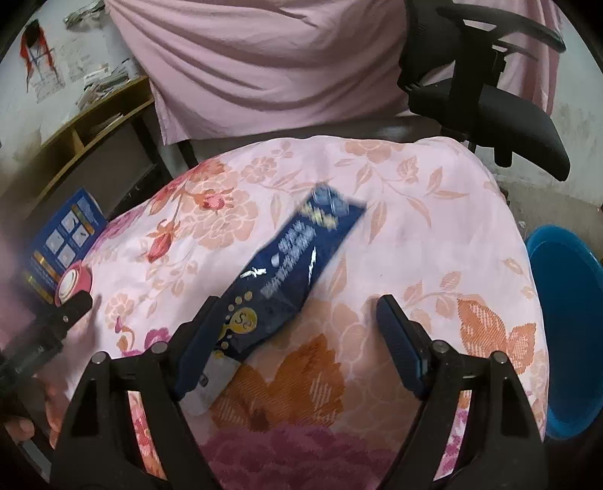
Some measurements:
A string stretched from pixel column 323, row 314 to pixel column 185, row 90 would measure forty-three inches.
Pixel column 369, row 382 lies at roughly three inches from the camera.
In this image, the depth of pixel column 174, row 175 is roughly fifty-three inches.
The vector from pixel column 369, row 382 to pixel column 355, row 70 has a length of thirty-five inches.
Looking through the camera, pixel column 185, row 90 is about thirty inches away.
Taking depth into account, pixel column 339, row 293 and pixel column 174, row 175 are sixty-one inches apart.
